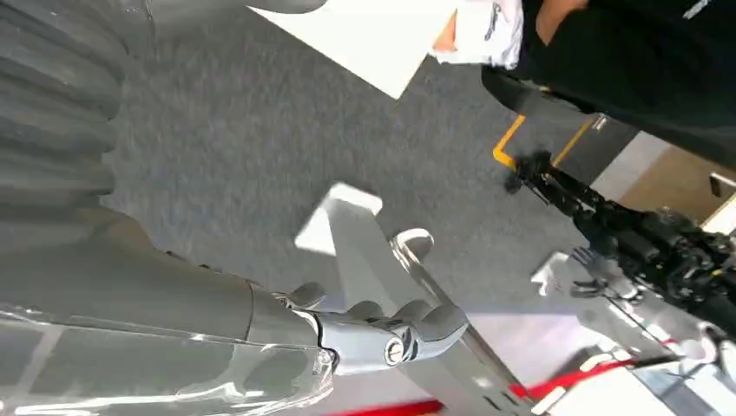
Point column 688, row 290 lies at roughly 1.3 metres from the camera.
From where the picture was taken, point column 647, row 315 is about 1.3 metres away.
The Euclidean distance from point column 688, row 290 to point column 372, row 217 measures 1.2 metres.
